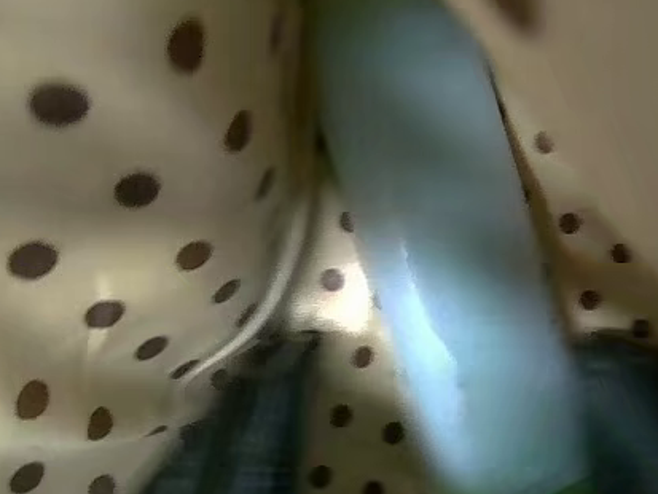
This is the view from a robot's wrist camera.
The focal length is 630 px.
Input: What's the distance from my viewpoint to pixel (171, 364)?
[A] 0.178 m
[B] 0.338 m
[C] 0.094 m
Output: [C]
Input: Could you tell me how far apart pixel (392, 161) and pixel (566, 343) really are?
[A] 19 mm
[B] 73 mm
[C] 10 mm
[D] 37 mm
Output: [D]
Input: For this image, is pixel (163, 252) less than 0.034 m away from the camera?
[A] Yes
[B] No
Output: [B]
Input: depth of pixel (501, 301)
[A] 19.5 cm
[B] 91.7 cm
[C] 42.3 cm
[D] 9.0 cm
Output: [D]
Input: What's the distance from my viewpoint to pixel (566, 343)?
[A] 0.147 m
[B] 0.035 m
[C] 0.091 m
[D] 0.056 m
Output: [C]
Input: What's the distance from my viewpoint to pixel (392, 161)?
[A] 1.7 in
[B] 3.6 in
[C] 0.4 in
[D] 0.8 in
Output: [B]
